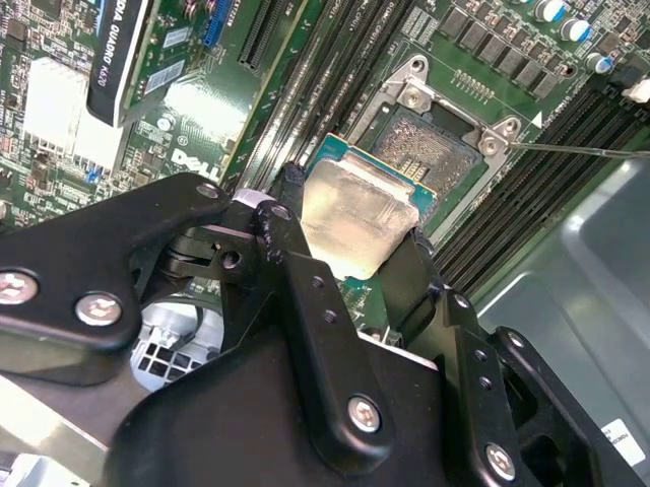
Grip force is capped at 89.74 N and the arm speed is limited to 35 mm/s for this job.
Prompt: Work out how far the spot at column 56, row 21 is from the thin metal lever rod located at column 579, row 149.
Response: about 249 millimeters

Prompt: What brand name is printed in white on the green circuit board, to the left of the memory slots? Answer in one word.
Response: Dell

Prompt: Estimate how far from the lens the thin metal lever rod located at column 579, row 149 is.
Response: about 195 millimeters

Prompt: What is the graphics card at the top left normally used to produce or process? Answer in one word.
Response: Graphics

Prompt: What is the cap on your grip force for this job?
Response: 89.74 N

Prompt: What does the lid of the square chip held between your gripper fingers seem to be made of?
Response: It seems to be made of metal.

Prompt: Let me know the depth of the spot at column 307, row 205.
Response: about 142 millimeters

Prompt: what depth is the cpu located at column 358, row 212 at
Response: about 143 millimeters

